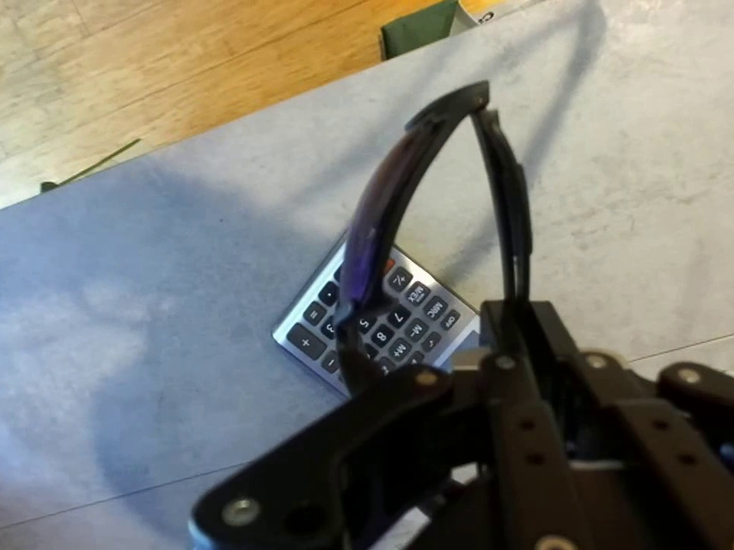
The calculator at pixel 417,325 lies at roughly 34.9 cm from the camera.
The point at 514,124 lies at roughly 31.9 cm from the camera.
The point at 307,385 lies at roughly 39.0 cm from the camera.
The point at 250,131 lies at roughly 34.8 cm from the camera.
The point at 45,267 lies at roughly 39.9 cm from the camera.
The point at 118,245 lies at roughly 38.6 cm from the camera.
